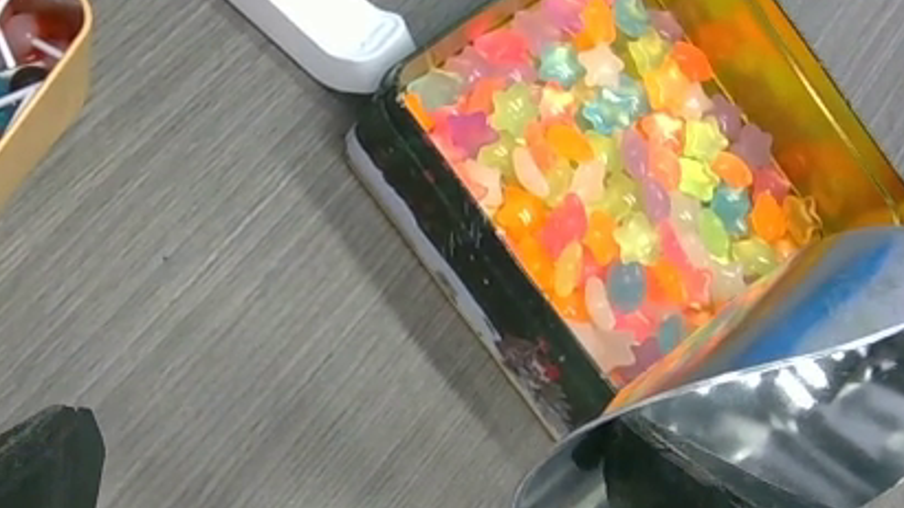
(1) Would a 10 millimeters advance of the TCP along its approach vector fall short of the shiny metal scoop?
Solution: Yes
